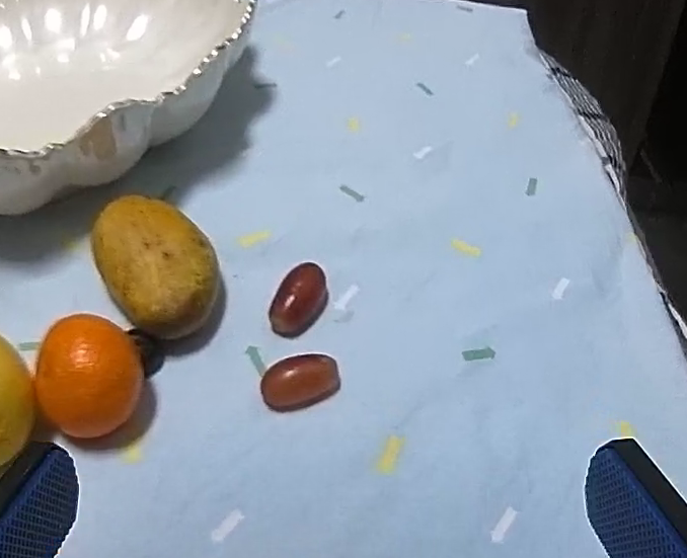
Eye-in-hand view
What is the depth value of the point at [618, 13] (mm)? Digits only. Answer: 727
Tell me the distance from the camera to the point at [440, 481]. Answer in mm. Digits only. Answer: 214
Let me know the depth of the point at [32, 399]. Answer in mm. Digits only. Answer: 205
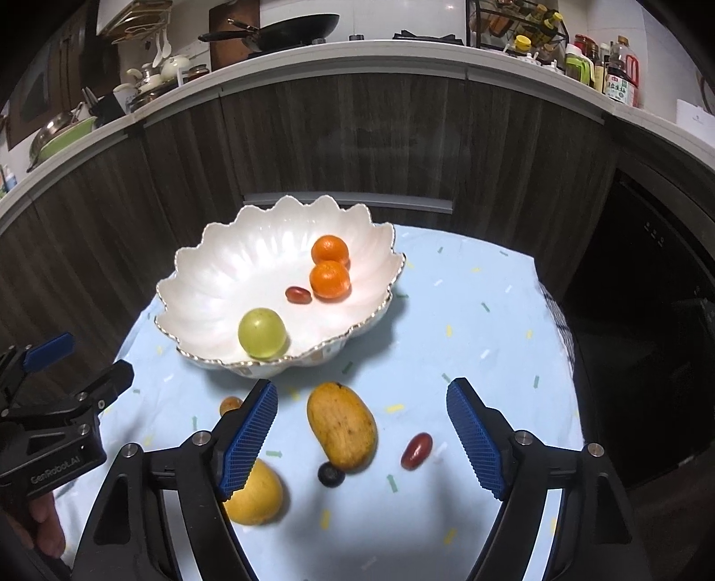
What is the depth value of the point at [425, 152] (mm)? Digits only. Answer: 535
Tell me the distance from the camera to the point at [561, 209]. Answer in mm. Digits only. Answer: 533
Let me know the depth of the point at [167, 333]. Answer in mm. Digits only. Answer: 215
